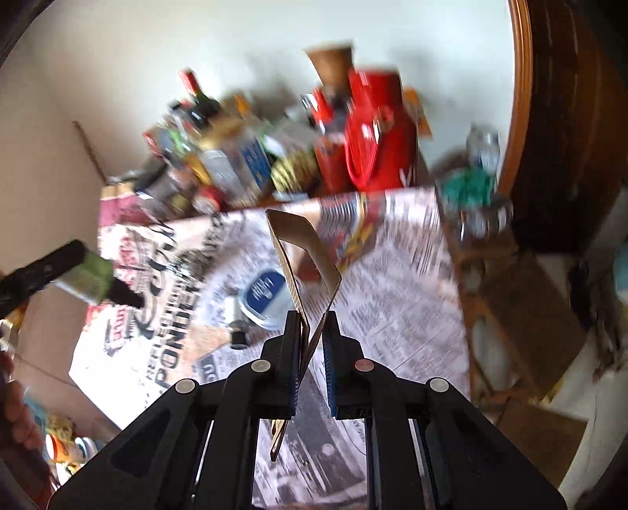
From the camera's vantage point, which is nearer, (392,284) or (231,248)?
(392,284)

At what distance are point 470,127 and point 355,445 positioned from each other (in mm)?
782

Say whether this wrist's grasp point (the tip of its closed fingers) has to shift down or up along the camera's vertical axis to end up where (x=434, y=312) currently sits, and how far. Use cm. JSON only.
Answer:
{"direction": "down", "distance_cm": 2.6}

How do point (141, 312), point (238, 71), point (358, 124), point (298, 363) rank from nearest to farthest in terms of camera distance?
point (298, 363), point (358, 124), point (141, 312), point (238, 71)

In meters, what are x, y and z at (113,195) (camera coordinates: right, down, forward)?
(-0.569, -0.188, 0.525)

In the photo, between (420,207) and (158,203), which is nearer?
(420,207)

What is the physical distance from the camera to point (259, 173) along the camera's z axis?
44.1 cm

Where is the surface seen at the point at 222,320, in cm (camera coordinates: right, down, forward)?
(-12.0, 8.7, 32.3)

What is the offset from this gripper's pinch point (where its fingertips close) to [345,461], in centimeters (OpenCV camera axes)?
(3.9, 16.9, 5.1)

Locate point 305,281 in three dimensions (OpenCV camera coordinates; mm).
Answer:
(-2, 30, 329)

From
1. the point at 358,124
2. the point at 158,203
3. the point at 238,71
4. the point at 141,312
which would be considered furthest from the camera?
the point at 238,71

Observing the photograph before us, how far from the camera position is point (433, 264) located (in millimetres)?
286

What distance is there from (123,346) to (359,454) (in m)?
0.440

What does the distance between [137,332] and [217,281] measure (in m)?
0.199

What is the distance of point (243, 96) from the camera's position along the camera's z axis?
1.821ft

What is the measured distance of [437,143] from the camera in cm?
58.6

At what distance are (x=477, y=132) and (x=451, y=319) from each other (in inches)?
22.40

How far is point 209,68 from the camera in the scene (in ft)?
1.553

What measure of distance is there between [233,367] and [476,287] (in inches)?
22.99

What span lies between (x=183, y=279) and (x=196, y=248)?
7.1 cm

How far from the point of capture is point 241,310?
295 millimetres

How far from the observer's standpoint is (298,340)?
9.6 cm

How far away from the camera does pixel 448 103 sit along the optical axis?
0.471 m

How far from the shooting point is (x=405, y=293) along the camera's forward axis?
0.904ft

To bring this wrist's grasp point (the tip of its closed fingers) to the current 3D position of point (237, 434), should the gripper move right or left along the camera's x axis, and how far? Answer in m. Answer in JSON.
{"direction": "left", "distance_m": 0.018}

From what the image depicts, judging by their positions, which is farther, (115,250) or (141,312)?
(115,250)

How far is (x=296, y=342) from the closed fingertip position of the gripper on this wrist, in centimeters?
3.6
